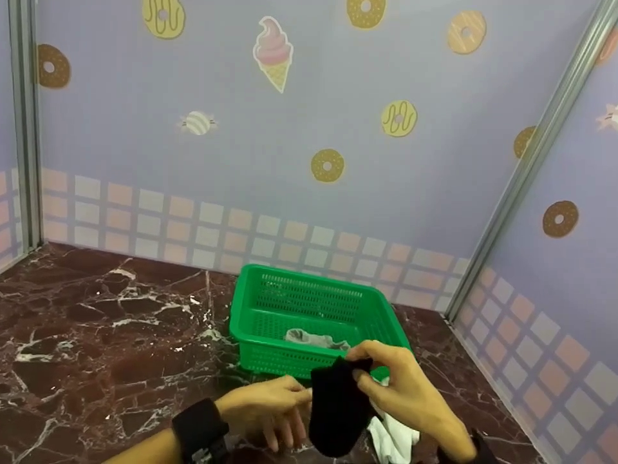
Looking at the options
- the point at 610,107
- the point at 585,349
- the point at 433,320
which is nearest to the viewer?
the point at 585,349

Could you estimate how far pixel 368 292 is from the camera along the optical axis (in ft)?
2.73

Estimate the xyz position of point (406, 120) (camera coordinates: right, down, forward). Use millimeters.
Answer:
(244, -279, 861)

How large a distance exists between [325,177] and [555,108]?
587 mm

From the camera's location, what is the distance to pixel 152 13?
0.72 m

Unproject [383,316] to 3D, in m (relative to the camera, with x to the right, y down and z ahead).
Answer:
(0.168, 0.190, 0.765)

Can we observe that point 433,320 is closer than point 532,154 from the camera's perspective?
No

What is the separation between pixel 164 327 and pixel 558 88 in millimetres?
1067

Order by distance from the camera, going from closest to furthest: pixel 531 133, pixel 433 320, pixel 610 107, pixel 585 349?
pixel 585 349, pixel 610 107, pixel 531 133, pixel 433 320

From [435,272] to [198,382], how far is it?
2.441ft

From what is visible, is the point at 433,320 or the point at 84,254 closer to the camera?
the point at 84,254

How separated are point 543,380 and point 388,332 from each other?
36.4cm

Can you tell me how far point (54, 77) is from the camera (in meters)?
0.75

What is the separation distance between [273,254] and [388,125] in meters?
0.46

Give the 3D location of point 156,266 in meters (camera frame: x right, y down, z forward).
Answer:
(-0.402, 0.091, 0.879)

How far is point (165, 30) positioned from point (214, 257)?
55.5 cm

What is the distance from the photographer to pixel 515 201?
0.93 metres

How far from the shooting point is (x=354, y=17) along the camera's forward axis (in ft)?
2.51

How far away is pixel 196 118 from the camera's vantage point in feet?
2.66

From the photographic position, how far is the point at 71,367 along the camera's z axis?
0.54 m

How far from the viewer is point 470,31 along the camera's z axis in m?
0.79

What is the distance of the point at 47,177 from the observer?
2.723 feet
